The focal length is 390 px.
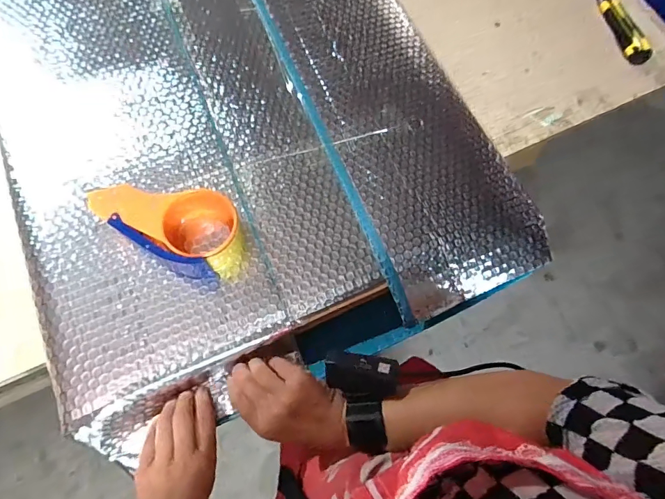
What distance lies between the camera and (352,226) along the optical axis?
1.576ft

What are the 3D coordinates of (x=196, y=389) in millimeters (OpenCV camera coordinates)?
(-154, 157, 441)

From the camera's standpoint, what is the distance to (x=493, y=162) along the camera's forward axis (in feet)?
1.696

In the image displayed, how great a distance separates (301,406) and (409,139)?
0.356m

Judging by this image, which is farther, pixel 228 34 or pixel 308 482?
pixel 228 34

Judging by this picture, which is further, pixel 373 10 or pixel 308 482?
pixel 373 10

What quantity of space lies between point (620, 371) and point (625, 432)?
141.2 centimetres

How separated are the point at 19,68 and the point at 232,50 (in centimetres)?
28.6

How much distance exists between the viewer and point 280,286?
0.454m

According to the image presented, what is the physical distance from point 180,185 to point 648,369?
161.6cm

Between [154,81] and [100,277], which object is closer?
[100,277]

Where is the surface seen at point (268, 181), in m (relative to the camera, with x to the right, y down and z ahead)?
(-0.082, -0.087, 0.495)

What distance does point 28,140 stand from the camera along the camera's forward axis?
0.483 m

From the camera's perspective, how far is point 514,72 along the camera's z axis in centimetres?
63.7

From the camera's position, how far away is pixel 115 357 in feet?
1.350

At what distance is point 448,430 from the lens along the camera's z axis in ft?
0.941

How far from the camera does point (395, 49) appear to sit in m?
0.565

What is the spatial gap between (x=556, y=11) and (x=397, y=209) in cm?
52.7

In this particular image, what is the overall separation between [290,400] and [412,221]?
0.816 ft

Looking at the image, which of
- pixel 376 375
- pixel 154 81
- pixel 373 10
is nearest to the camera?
pixel 376 375

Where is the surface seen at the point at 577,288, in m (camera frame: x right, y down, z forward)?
(0.897, 0.141, 1.445)

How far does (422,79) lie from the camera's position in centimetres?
54.7

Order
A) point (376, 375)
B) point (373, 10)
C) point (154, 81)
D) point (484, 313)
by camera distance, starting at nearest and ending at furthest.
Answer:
point (376, 375), point (154, 81), point (373, 10), point (484, 313)
